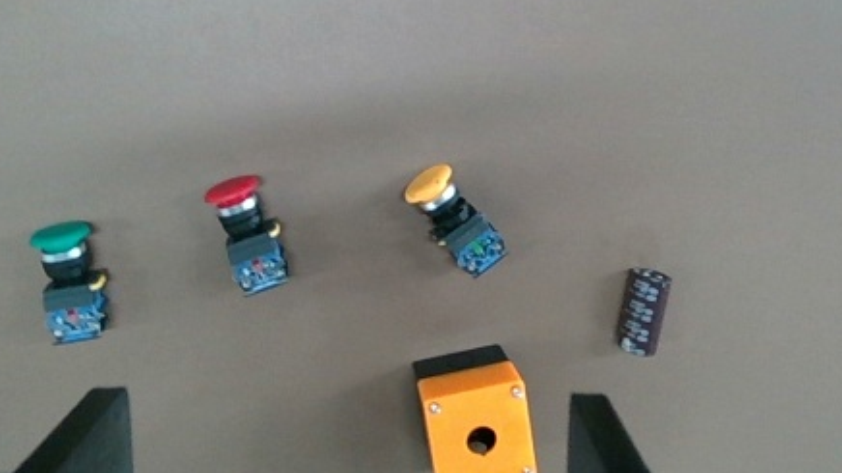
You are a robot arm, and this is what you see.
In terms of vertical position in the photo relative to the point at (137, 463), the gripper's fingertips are further up.
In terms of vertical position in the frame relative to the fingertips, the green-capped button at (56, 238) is further up.
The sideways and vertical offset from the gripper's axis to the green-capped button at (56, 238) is 22.3 centimetres to the left and 4.6 centimetres down.
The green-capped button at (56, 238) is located 41.0 centimetres from the end effector's fingertips.
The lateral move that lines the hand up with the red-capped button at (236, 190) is 10.2 centimetres to the left.
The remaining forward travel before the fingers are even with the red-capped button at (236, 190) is 35.0 centimetres.
